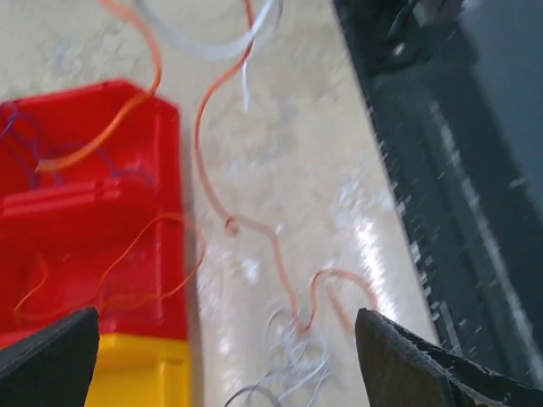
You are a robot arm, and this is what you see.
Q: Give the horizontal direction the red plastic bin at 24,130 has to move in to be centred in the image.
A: right
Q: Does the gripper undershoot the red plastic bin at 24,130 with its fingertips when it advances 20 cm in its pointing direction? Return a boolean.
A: true
